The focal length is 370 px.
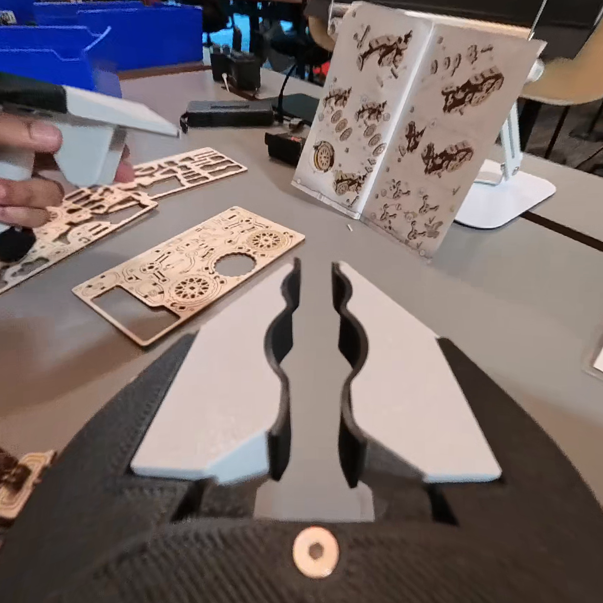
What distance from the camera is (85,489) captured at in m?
0.063

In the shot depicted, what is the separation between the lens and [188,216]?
1.187 feet

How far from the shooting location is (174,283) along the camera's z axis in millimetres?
284

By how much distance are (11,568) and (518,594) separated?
6.8 centimetres

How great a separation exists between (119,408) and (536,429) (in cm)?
8.2

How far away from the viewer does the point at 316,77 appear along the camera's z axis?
8.652 ft

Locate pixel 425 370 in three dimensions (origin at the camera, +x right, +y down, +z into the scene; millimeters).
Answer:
(28, 16, 83)

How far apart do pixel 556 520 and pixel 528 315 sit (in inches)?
9.42

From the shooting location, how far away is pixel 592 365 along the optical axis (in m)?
0.226

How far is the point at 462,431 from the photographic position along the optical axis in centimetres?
7.0

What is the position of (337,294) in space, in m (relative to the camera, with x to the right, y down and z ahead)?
(0.013, -0.003, 0.127)

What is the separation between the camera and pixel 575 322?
0.833ft

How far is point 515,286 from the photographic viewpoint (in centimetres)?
28.4

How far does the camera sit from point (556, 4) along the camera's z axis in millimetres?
234

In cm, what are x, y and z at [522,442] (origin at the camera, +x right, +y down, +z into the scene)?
(4.1, 2.6, 6.7)
